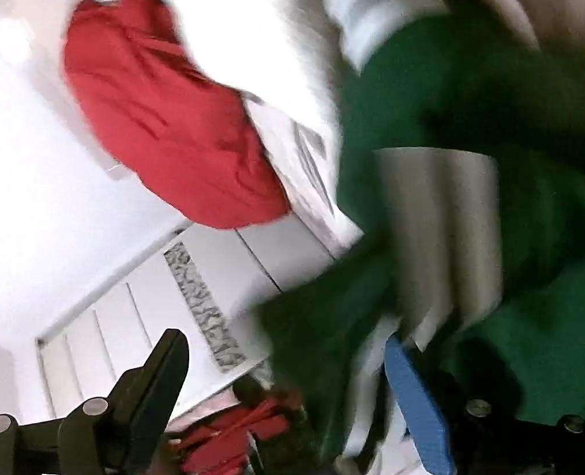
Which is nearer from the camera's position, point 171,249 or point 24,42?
point 24,42

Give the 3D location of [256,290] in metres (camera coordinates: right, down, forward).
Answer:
(-0.180, 0.264, 1.771)

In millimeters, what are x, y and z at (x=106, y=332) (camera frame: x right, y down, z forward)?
(-1098, 561, 1858)

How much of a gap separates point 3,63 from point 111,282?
4.828 feet

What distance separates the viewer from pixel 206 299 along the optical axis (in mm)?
1812

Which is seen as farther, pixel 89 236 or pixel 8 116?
pixel 89 236

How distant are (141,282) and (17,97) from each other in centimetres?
126.7

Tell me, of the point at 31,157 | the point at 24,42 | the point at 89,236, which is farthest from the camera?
the point at 89,236

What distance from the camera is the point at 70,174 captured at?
4.624ft

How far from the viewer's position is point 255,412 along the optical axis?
1.624m

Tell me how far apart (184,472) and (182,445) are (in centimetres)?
16.2

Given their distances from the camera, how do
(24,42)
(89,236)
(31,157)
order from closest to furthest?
(24,42)
(31,157)
(89,236)

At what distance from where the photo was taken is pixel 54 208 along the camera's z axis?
1.478 metres

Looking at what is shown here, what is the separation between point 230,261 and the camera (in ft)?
6.191

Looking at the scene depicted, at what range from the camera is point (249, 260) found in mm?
1865

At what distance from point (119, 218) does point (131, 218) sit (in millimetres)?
72

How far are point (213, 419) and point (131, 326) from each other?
0.698 m

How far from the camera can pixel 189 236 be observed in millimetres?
2041

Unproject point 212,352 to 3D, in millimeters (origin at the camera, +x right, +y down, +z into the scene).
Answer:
(-397, 568, 1675)

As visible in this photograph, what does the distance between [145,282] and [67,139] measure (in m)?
0.972

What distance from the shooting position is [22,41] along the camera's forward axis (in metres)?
0.840

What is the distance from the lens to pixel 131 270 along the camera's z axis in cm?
202.5
